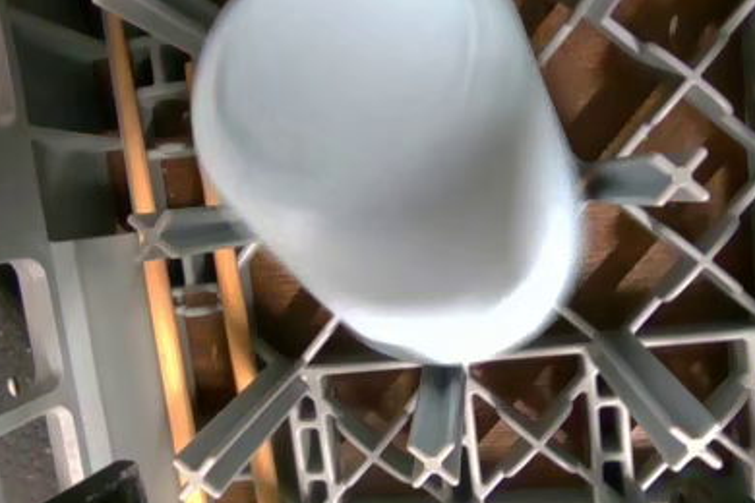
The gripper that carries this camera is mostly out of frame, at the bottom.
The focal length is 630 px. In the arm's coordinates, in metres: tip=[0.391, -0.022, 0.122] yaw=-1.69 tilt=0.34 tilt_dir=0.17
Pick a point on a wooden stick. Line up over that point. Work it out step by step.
Wooden stick: at (120, 57)
Spot straight below the gripper: (419, 401)
Offset right in the picture ≈ -0.101 m
Offset up in the picture ≈ 0.091 m
Picture right, in the arm's axes = (cos(yaw), sin(yaw)) = (cos(-1.69), sin(-1.69)) = (-0.119, -0.993)
Picture up, in the arm's axes = (-sin(yaw), cos(yaw)) = (0.993, -0.119)
Move = offset right · picture right + offset up · picture up = -0.101 · (-0.119, -0.993) + 0.091 · (0.993, -0.119) = (0.102, 0.089) m
Target = tip + move = (0.391, -0.022) + (0.102, 0.089) = (0.493, 0.067) m
Distance to move = √(0.102² + 0.089²) = 0.135 m
Lined up before moving (within 0.02 m)? 0.135 ≥ 0.02, so no
